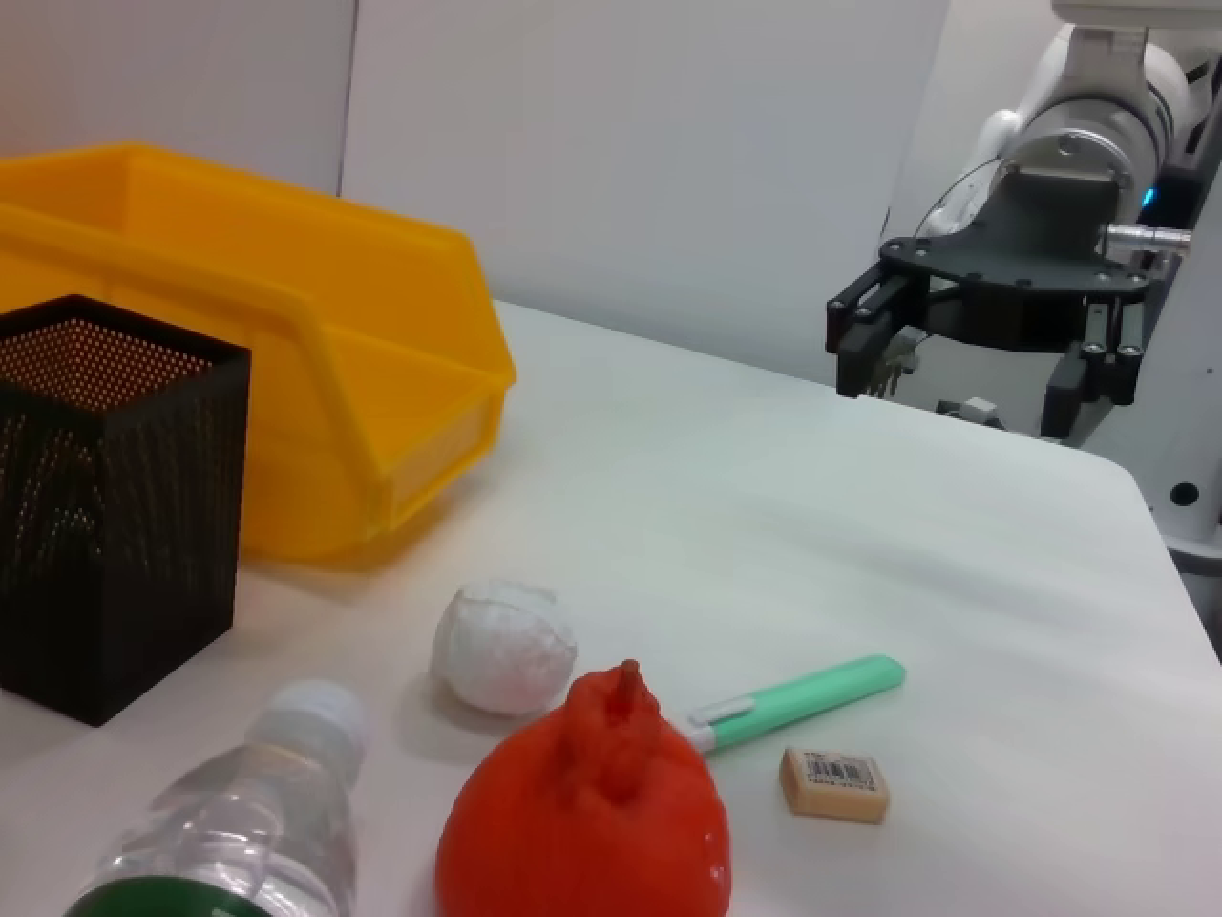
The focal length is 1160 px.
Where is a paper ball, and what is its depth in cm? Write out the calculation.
Position in the image: (503, 644)
Edges: (438, 631), (572, 664)
Size in the image = sqrt((572 - 438)^2 + (664 - 631)^2) = 138 px
Physical size: about 4.8 cm
Distance from the camera = focal length * physical size / size in the image = 1160 * 4.8 / 138 = 40.3 cm
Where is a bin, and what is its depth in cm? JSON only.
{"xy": [358, 306], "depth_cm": 56.2}
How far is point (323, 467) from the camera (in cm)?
44.2
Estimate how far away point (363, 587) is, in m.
0.47
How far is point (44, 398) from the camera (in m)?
0.33
